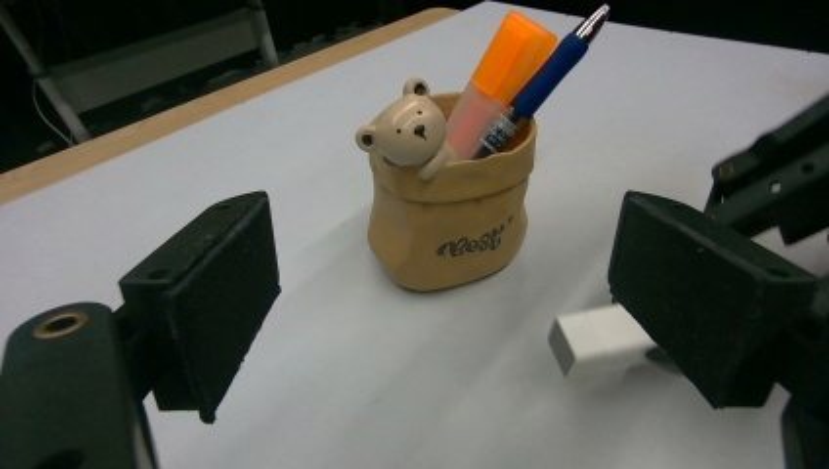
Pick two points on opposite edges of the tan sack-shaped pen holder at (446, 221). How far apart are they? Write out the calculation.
True size ~ 8.0 cm
Edge pixels: (368, 228), (523, 198)
Size in pixels = sqrt((523 - 368)**2 + (228 - 198)**2) = 158 px
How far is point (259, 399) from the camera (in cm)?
18.7
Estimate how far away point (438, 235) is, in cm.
19.5
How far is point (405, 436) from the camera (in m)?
0.172
